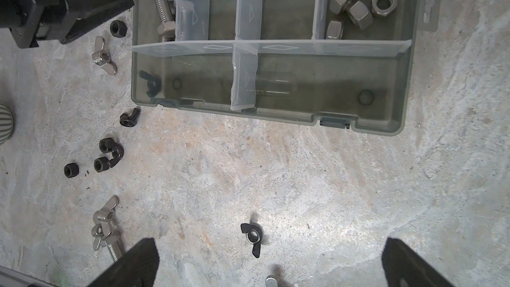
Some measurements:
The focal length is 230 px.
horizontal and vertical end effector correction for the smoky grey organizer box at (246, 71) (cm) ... 2 left; 2 up
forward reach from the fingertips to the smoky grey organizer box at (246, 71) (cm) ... 18
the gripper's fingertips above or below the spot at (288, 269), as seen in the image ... above
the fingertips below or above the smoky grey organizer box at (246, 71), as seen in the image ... below
